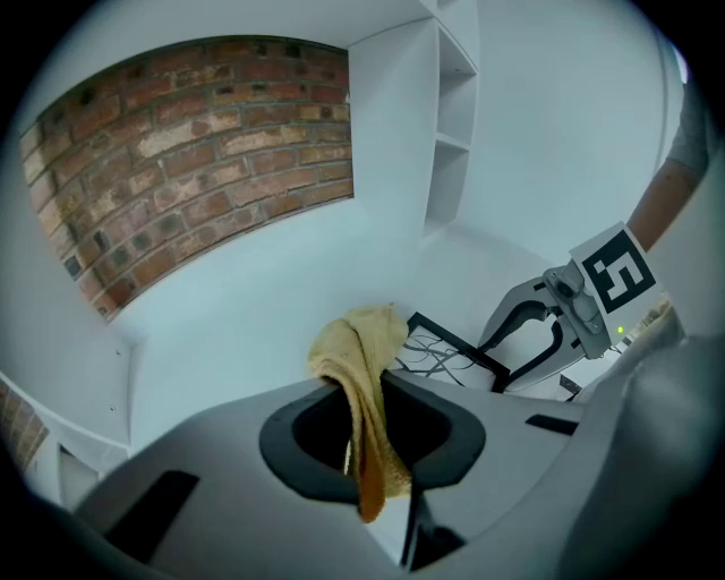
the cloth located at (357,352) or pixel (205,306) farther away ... pixel (205,306)
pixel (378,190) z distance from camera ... 40 centimetres
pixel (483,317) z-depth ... 24 centimetres
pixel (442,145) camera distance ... 32 centimetres
